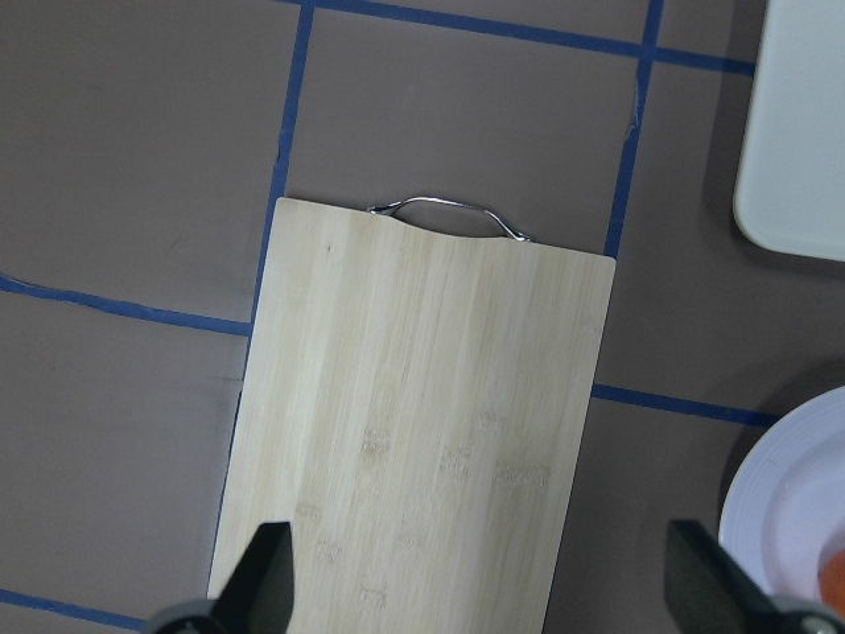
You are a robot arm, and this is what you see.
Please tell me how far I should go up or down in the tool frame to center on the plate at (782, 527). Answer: Down 11.6 centimeters
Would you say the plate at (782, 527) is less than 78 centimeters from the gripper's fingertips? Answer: Yes
